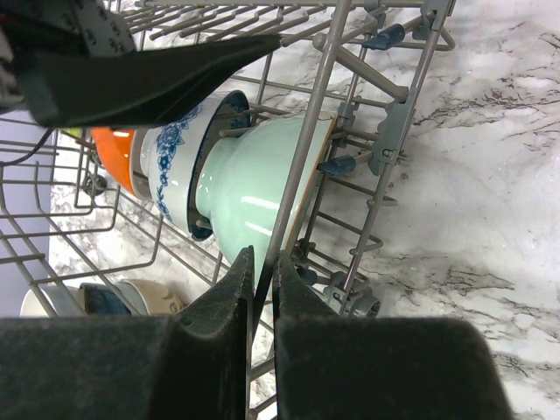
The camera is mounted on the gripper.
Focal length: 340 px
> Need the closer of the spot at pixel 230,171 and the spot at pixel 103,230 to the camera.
spot at pixel 230,171
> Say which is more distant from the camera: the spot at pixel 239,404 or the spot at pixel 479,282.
spot at pixel 479,282
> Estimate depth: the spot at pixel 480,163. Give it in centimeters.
22.6
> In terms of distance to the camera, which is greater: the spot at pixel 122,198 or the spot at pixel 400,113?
spot at pixel 122,198
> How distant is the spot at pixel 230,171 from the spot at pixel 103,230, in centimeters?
46.0
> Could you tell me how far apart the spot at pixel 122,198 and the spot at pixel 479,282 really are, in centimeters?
48.4
